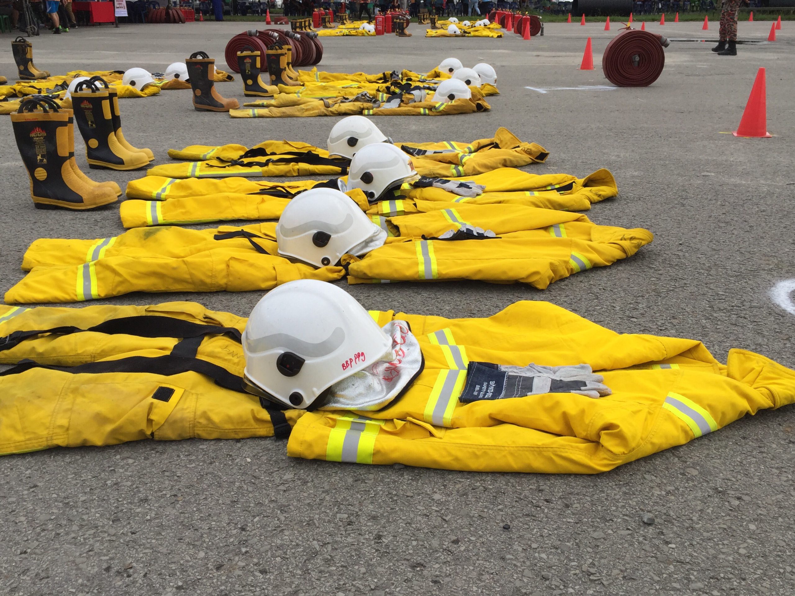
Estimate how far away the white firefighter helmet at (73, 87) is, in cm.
814.8
